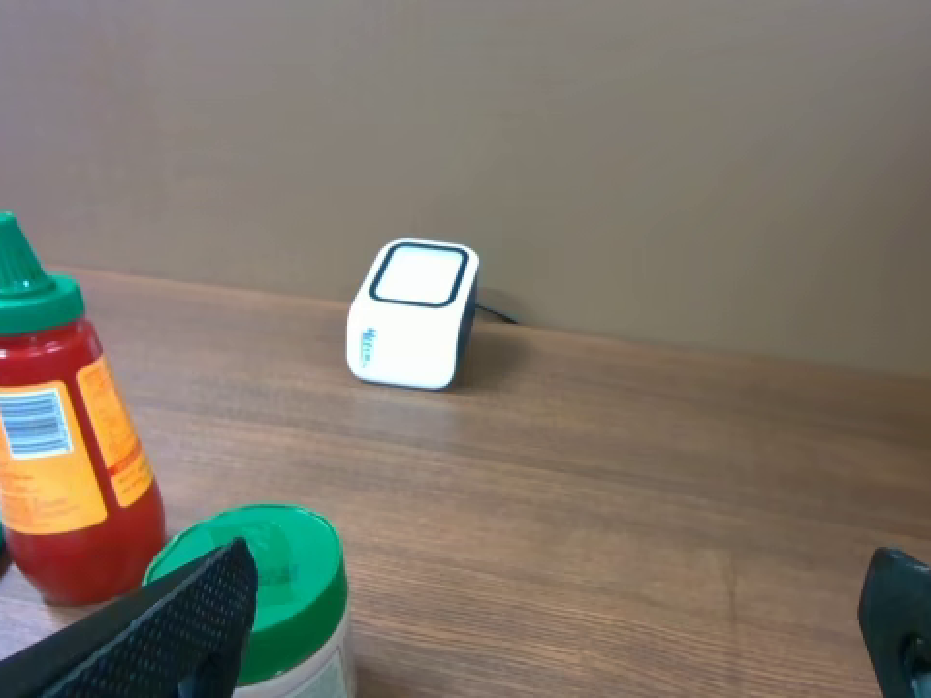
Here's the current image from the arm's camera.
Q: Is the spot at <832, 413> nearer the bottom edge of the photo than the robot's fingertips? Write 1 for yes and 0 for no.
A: 0
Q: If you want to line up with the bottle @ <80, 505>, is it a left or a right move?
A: left
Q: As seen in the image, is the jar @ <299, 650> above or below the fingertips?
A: below
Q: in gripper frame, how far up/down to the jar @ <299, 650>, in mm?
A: 103 mm down
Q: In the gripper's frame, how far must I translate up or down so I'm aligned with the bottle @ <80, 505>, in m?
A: 0.105 m down
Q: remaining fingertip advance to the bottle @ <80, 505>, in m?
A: 0.146 m
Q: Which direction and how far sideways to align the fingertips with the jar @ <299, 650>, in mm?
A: 85 mm left
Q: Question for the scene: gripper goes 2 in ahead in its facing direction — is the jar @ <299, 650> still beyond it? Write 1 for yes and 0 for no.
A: 1
